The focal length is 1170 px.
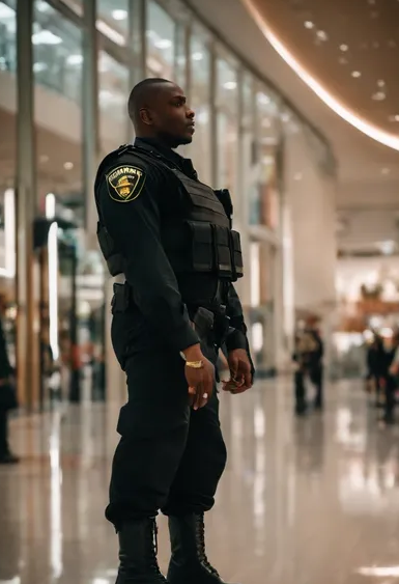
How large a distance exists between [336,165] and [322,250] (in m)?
18.2

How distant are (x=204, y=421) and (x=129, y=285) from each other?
0.48 m

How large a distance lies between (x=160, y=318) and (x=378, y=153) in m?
6.19

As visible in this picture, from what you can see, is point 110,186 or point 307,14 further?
point 307,14

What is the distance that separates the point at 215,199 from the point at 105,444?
23.2 ft

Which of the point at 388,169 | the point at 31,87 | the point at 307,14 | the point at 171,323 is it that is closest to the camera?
the point at 171,323

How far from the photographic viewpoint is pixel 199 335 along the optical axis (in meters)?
3.28

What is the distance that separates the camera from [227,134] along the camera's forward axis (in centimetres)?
2824

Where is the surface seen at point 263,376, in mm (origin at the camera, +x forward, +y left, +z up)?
(31777, -1752, -2289)

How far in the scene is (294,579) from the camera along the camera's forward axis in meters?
3.93

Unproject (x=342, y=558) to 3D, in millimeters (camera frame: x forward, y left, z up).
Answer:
(4358, -537, -1000)

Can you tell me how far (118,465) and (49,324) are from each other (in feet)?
48.2

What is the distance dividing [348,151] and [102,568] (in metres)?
7.89

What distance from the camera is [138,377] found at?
128 inches

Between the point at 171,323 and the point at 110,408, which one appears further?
the point at 110,408

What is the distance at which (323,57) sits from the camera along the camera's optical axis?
7.92m

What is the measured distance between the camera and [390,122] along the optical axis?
7.86 meters

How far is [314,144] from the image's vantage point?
18.5 meters

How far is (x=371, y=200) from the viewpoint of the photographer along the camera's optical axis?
21293 mm

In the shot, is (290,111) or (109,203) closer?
(109,203)

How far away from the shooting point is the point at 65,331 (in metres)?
18.6

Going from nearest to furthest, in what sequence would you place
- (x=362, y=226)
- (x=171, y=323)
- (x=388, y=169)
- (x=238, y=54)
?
(x=171, y=323) → (x=388, y=169) → (x=238, y=54) → (x=362, y=226)

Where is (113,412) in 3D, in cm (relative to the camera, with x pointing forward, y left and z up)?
(1599, 118, -165)
